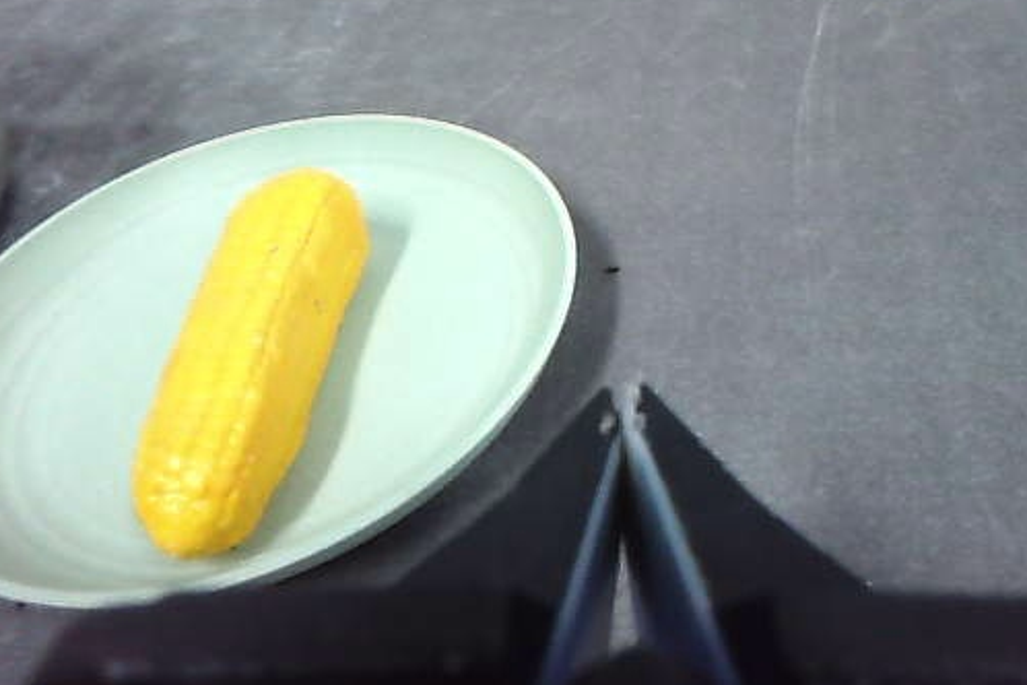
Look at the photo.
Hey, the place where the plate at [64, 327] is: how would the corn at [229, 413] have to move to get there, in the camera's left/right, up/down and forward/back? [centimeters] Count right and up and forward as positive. [-8.7, +1.4, +7.6]
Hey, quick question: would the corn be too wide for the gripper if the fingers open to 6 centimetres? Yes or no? No
